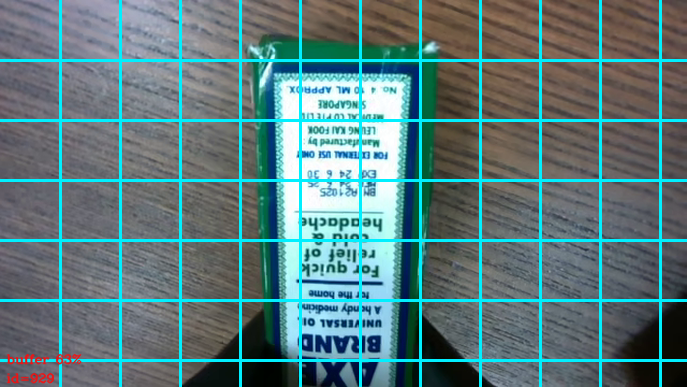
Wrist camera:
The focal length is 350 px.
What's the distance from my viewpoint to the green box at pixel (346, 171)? 6.1 cm
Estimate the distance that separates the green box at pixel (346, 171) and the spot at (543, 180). 5.7 cm
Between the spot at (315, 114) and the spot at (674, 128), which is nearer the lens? The spot at (315, 114)
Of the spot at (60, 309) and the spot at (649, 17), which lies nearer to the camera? The spot at (649, 17)
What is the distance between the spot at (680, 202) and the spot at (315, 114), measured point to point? 9.6 cm
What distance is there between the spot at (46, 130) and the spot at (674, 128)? 15.8 cm
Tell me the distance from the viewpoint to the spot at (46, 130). 9.0 cm
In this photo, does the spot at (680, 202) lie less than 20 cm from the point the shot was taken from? Yep
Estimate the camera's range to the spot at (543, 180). 8.8 cm
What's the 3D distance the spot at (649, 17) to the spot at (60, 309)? 17.1 cm
